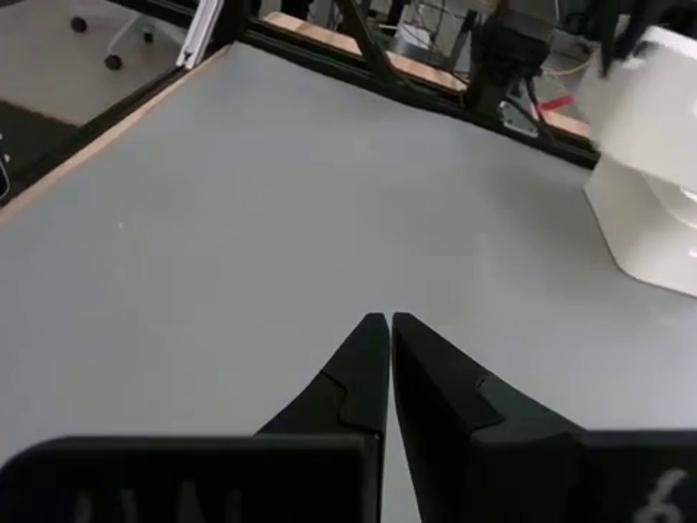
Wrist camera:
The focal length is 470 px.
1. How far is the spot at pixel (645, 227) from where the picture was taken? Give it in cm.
45.9
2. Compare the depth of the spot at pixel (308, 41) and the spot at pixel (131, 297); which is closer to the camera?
spot at pixel (131, 297)
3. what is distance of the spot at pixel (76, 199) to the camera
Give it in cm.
36.5
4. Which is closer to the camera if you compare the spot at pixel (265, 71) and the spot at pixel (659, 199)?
spot at pixel (659, 199)
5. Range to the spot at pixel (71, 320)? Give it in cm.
29.3
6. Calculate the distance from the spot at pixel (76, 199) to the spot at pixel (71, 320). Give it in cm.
11.7
